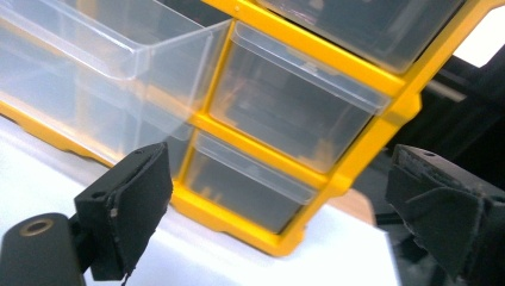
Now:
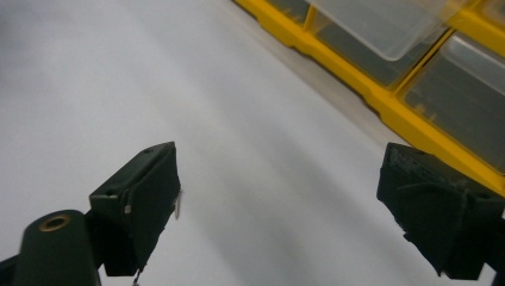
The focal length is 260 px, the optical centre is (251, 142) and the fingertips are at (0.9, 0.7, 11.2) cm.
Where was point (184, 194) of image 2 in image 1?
out of view
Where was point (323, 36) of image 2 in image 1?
[103, 137]
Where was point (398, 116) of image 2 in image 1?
[189, 203]
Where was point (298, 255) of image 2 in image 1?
out of view
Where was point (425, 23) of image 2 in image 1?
[176, 122]
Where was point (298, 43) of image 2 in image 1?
[75, 147]
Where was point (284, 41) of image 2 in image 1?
[56, 144]
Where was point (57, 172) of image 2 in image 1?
out of view
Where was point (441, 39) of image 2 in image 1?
[192, 137]
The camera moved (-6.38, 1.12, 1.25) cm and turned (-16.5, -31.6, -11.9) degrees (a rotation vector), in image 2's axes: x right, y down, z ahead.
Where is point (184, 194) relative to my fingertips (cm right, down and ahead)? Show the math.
In image 1: out of view, so can't triangulate
Depth ~ 22.5 cm
Right of the camera = (x - centre x) * depth / focal length = (184 - 251) * 22.5 / 260 = -5.8 cm
Down from the camera = (y - centre y) * depth / focal length = (194 - 142) * 22.5 / 260 = 4.5 cm
Offset = (right, down, depth) - fingertips = (-5.8, 4.5, 22.5) - (0.9, 0.7, 11.2) = (-6.7, 3.8, 11.3) cm
Between the fingers? no
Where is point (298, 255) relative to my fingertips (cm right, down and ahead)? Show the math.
In image 1: out of view, so can't triangulate
Depth ~ 20.9 cm
Right of the camera = (x - centre x) * depth / focal length = (298 - 251) * 20.9 / 260 = 3.8 cm
Down from the camera = (y - centre y) * depth / focal length = (255 - 142) * 20.9 / 260 = 9.1 cm
Offset = (right, down, depth) - fingertips = (3.8, 9.1, 20.9) - (0.9, 0.7, 11.2) = (2.9, 8.4, 9.7) cm
Between the fingers? no
